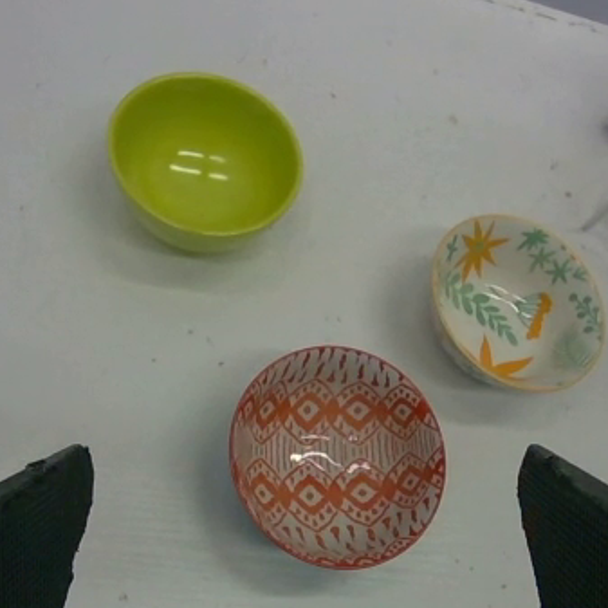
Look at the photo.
The along-axis distance from the fingertips to the lime green bowl at (202,150) works out to 317 millimetres.
The forward distance from the fingertips along the approach axis to the white floral bowl at (518,313) is 273 millimetres.
The sideways correction needed to align the end effector with the lime green bowl at (202,150) is 73 millimetres to the left.
For the fingers to line up with the white floral bowl at (518,313), the hand should shift 135 millimetres to the right.
